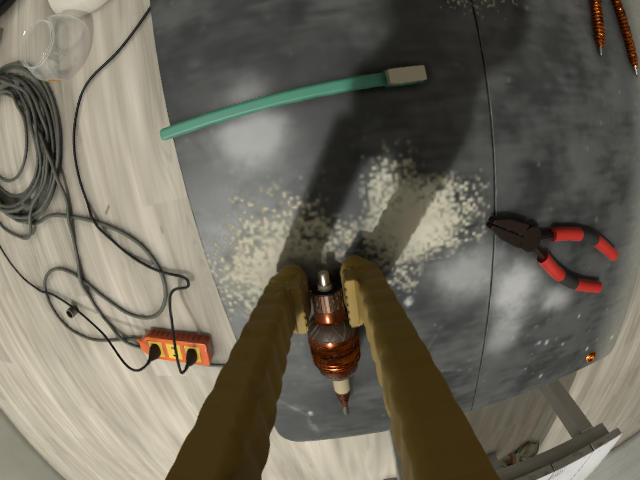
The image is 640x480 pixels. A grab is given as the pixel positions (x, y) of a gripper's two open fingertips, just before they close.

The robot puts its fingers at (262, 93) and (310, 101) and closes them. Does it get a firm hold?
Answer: No

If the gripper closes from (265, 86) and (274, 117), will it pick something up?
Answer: Yes

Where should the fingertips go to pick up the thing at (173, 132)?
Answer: [[280, 74], [291, 120]]

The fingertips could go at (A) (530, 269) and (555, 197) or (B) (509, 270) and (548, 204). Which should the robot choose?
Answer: B

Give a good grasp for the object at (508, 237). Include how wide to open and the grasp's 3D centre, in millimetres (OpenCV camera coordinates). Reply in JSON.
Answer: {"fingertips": [[559, 248], [569, 213]], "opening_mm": 34, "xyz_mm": [220, -8, 228]}

